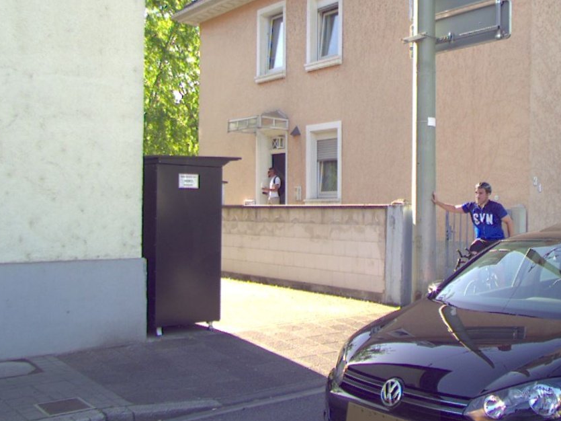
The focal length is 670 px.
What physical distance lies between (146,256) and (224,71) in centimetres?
1357

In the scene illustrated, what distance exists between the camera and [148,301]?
7343mm

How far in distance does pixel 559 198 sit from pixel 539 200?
27.7 inches

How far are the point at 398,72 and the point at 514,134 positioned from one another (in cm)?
326

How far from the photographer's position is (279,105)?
1790cm

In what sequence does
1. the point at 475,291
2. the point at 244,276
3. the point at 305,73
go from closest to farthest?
the point at 475,291, the point at 244,276, the point at 305,73

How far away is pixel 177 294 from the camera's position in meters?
7.56

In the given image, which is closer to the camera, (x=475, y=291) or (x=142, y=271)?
(x=475, y=291)

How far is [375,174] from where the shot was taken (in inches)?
592

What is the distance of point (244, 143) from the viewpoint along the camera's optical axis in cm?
1919

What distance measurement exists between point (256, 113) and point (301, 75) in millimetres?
1499

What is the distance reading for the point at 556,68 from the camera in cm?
1237

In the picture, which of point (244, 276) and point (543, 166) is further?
point (244, 276)

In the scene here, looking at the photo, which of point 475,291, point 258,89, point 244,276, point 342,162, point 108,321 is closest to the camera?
point 475,291

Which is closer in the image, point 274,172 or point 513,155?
point 513,155

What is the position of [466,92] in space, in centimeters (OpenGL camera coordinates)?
(368, 225, -1306)

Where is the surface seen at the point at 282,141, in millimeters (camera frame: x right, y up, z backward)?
(61, 1814, -18400)

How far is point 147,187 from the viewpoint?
24.9 ft

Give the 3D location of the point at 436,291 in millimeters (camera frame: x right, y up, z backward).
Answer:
(1093, -545, -4625)

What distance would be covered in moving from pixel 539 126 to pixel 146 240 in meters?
7.93

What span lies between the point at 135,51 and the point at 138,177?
1303 millimetres

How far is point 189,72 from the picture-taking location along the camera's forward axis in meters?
30.4

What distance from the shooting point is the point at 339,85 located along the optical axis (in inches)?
629
